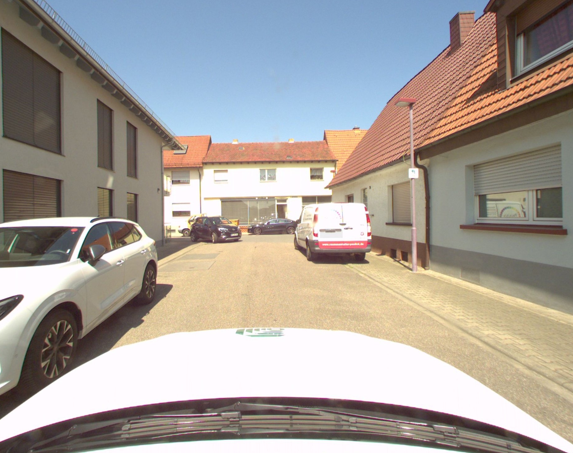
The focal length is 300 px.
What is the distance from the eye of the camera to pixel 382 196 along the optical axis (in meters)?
11.4

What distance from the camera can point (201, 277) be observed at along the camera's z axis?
24.6ft

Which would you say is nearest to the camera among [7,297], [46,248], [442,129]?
[7,297]

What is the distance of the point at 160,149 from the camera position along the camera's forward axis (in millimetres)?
15398

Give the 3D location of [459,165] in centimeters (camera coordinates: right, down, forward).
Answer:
(392, -141, 731)

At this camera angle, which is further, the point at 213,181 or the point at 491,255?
the point at 213,181

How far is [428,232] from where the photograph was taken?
28.0 ft

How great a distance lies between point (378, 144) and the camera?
1349 centimetres

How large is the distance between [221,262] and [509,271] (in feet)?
23.6

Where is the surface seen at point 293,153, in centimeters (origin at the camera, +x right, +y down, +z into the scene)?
(55, -701, 2928)

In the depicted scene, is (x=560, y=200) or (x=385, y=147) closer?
(x=560, y=200)

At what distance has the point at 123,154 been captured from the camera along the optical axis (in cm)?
1090

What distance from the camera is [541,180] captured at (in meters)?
5.55

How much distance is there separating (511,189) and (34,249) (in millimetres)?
8302

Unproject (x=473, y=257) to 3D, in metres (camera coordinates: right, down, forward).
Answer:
(3.94, 0.63, 6.90)

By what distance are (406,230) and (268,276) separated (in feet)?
15.9

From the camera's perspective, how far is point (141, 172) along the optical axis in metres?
12.7

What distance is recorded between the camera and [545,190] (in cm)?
581

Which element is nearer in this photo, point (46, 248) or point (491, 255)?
point (46, 248)

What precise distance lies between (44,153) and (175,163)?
21.1m

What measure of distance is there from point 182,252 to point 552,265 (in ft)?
37.6

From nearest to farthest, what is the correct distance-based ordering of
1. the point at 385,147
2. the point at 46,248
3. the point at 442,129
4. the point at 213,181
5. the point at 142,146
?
the point at 46,248 < the point at 442,129 < the point at 385,147 < the point at 142,146 < the point at 213,181

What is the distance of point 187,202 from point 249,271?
2119 centimetres
